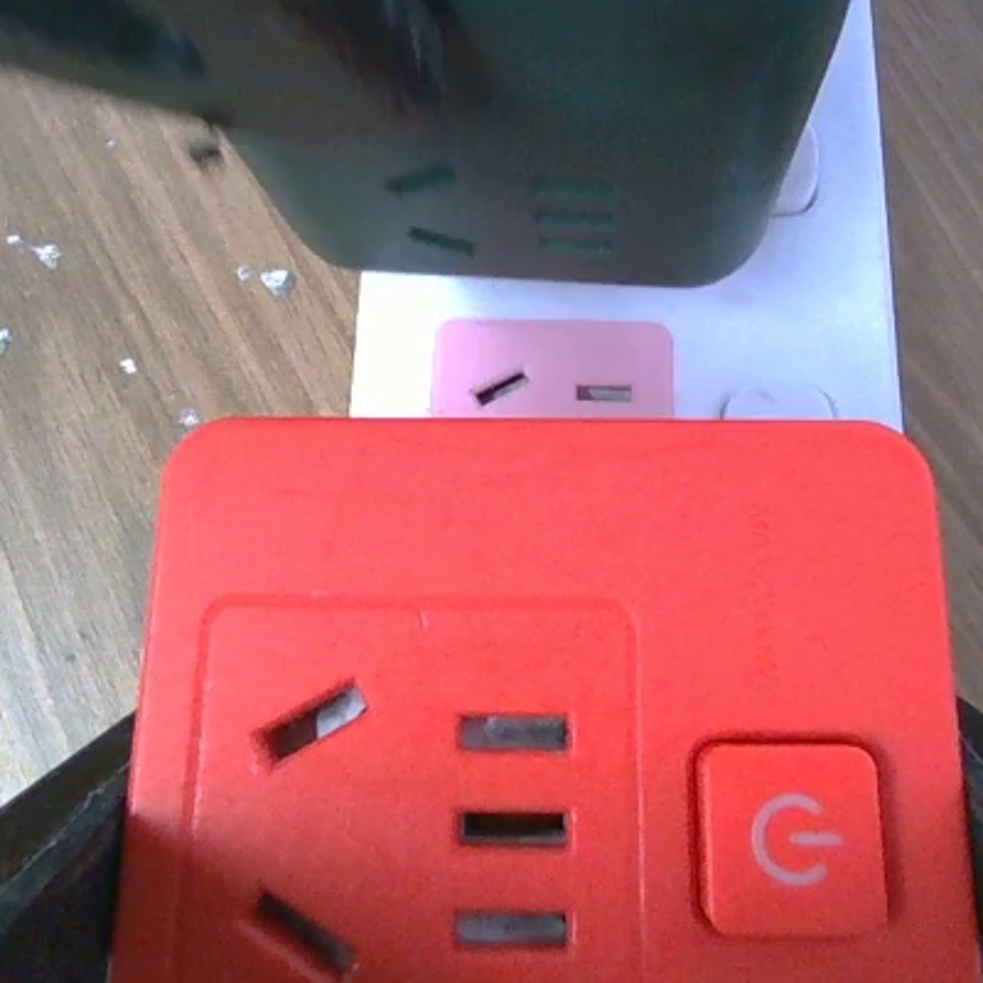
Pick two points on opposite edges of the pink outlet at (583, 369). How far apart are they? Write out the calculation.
Real span ≈ 3.3 cm
Edges: (433, 369), (672, 369)
Span in the image = 672 - 433 = 239 px
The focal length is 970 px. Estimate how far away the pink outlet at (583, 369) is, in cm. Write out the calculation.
Depth = focal length · real span / span in the image = 970 · 3.3 / 239 = 13.4 cm
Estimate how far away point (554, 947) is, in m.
0.07
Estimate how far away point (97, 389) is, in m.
0.17
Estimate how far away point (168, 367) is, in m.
0.17
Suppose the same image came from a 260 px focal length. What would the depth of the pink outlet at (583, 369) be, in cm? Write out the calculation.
Depth = focal length · real span / span in the image = 260 · 3.3 / 239 = 3.6 cm
